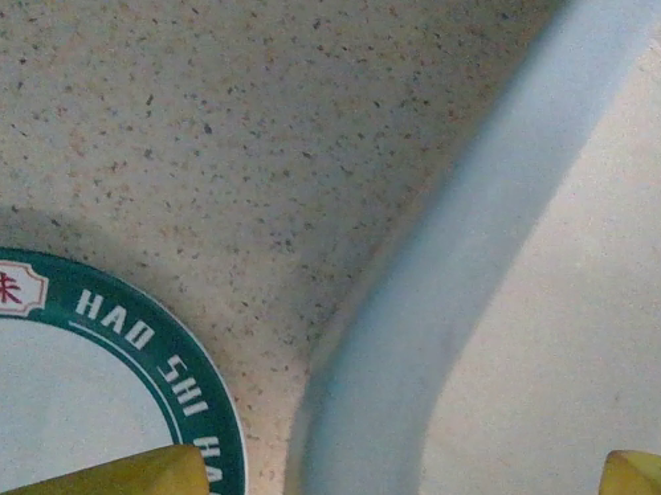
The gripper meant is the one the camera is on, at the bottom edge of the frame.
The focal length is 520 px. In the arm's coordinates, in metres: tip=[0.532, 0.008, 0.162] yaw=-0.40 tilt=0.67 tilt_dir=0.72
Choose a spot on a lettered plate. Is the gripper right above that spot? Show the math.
Lettered plate: at (90, 377)
Spot straight below the gripper: (297, 401)
Error right in the image ≈ -0.082 m
Error up in the image ≈ 0.012 m
Image right, in the arm's axes = (cos(yaw), sin(yaw)) = (cos(-0.40), sin(-0.40)) = (0.921, -0.389)
Image up, in the arm's axes = (-sin(yaw), cos(yaw)) = (0.389, 0.921)
Move = error right · image right + error up · image up = -0.082 · (0.921, -0.389) + 0.012 · (0.389, 0.921) = (-0.071, 0.043) m
Target = tip + move = (0.532, 0.008) + (-0.071, 0.043) = (0.461, 0.051) m
Distance to move = √((-0.071)² + 0.043²) = 0.083 m
Lined up (within 0.02 m)? 0.083 ≥ 0.02, so no
